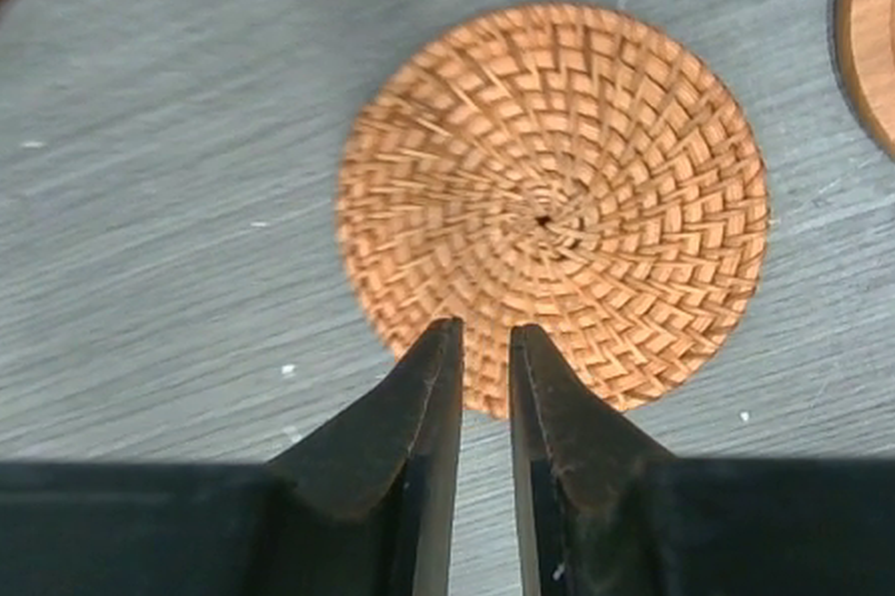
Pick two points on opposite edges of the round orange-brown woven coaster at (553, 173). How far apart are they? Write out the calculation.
Physical span ≈ 10.6 cm
Opposite edges: (337, 219), (765, 197)
Apparent span = √((765 − 337)² + (219 − 197)²) = 429 px
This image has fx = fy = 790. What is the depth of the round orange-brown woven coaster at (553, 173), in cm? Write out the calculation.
Depth = focal length × physical span / apparent span = 790 × 10.6 / 429 = 19.5 cm
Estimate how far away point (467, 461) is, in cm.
21.9
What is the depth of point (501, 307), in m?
0.202
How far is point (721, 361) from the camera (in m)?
0.206
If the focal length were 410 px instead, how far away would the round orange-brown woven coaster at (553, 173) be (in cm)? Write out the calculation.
Depth = focal length × physical span / apparent span = 410 × 10.6 / 429 = 10.1 cm
